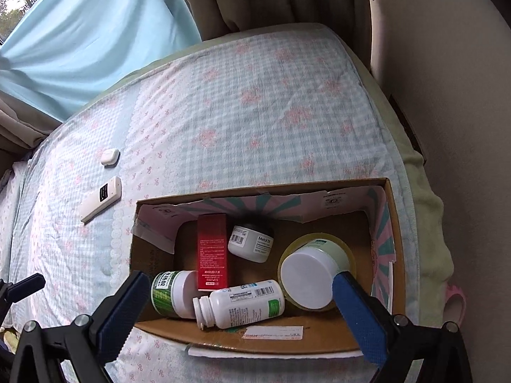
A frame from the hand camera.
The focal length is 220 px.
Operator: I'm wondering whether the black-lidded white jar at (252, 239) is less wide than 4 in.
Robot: yes
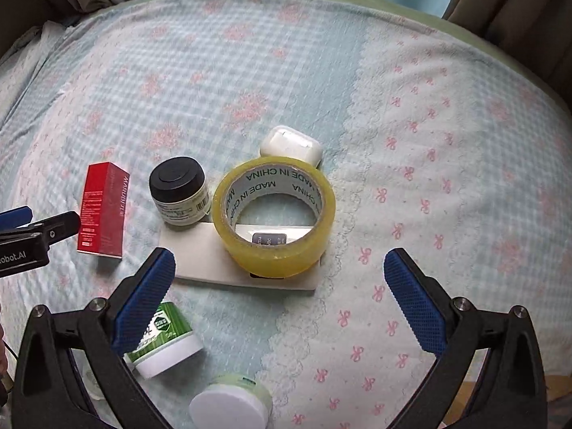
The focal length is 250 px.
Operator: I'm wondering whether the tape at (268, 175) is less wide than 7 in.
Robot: yes
